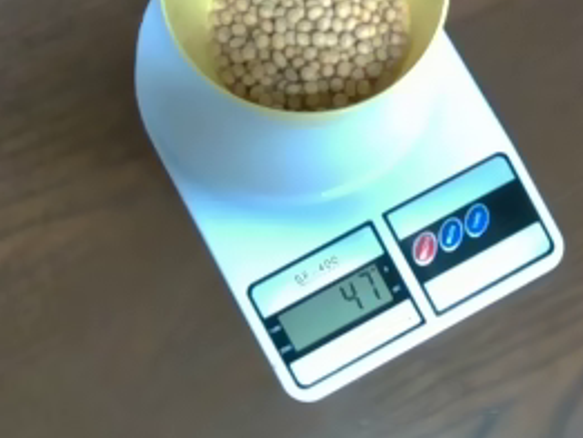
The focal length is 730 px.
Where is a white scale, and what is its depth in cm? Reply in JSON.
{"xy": [380, 246], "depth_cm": 34.3}
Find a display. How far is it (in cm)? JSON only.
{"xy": [349, 300], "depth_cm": 34.2}
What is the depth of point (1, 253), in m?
0.358
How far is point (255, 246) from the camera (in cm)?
33.9
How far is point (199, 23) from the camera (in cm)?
32.3
